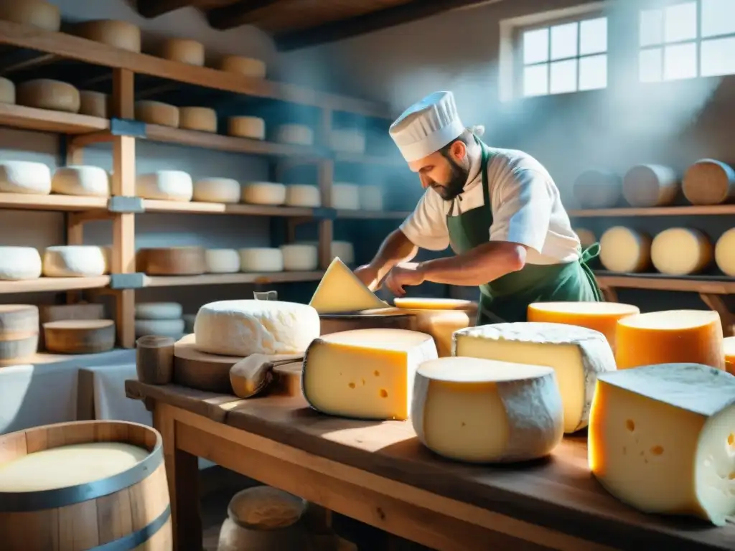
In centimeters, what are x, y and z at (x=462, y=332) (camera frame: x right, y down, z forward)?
(18, 11, 125)

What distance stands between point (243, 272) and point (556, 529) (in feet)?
11.0

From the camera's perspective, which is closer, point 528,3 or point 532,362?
point 532,362

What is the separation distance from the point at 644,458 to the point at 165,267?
10.1 ft

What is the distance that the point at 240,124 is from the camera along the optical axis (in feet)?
13.2

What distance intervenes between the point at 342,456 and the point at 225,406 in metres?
0.35

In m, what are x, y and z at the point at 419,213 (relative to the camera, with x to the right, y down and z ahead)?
(0.20, -0.24, 2.53)

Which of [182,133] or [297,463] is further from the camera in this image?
[182,133]

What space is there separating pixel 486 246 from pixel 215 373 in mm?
960

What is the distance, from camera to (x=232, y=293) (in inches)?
183

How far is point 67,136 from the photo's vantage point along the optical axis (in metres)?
3.68

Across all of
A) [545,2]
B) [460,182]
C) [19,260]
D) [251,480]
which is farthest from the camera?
[545,2]

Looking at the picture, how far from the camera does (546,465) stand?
0.99m

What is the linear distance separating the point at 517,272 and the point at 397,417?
3.66 feet

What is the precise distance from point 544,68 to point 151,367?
3.78m

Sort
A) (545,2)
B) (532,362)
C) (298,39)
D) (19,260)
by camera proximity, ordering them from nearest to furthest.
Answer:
(532,362)
(19,260)
(545,2)
(298,39)

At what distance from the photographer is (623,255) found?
12.6ft

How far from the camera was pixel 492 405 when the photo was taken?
3.21 feet

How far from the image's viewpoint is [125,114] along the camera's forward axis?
3396mm

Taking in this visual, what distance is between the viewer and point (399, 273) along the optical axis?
2078 mm

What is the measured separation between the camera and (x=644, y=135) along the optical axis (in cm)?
398

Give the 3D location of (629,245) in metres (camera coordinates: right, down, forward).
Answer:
(1.50, -0.17, 3.80)

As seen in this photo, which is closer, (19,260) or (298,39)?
(19,260)
